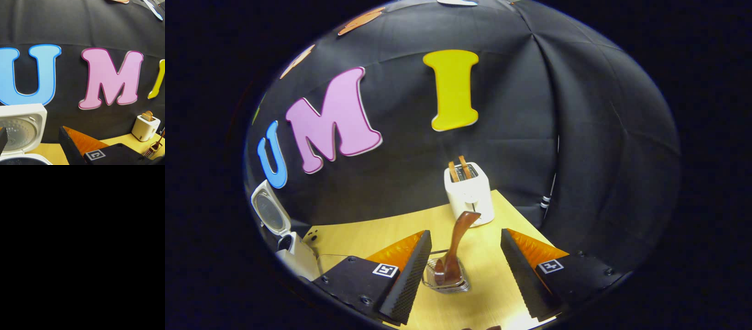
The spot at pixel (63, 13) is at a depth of 40.3 cm.
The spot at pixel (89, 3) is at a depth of 42.8 cm.
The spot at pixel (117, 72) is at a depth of 50.2 cm.
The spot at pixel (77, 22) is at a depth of 42.5 cm.
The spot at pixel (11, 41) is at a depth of 35.9 cm.
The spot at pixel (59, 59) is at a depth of 42.7 cm.
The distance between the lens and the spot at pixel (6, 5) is 31.6 cm.
